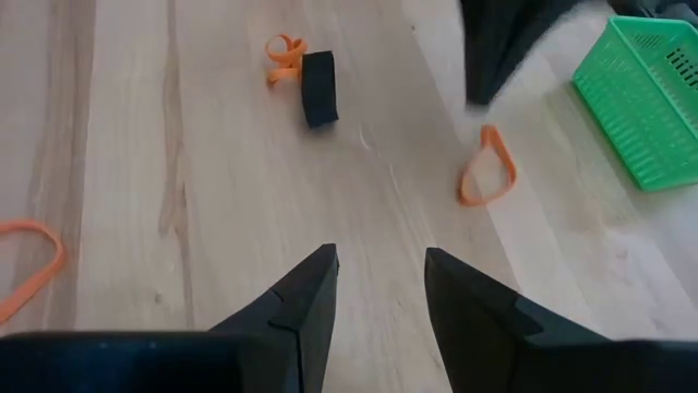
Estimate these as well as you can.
Scanning the image from left to right, would you reach the orange strip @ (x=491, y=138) after or before the gripper?
Answer: After
Suppose the planner flips the frame vertically. Which side, right or left, holds the orange strip?
Answer: Right
